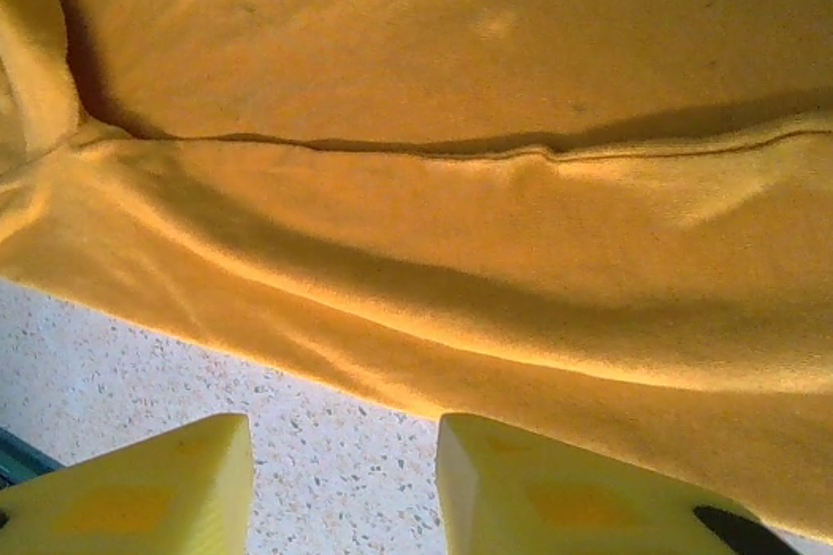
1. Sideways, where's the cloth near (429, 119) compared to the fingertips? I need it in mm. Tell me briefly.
27 millimeters to the right or so.
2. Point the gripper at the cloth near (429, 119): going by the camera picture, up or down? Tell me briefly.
Nudge it up.
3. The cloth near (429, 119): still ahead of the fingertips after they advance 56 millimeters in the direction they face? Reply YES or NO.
YES
